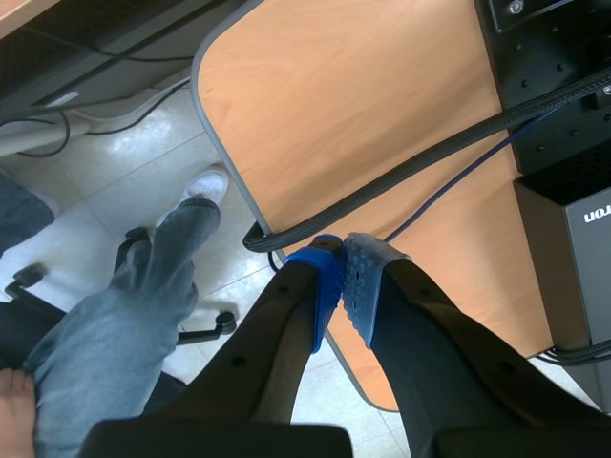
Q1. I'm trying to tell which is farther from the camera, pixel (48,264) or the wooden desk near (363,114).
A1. Pixel (48,264)

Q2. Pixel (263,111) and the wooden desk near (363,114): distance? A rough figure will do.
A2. About 87 millimeters

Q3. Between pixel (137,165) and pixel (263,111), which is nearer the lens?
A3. Pixel (263,111)

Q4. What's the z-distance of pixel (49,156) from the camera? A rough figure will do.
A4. About 1062 millimeters

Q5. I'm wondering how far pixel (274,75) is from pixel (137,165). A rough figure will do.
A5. About 900 millimeters

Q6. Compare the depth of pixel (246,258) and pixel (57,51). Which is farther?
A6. Pixel (246,258)

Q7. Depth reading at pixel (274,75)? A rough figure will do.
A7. About 316 millimeters

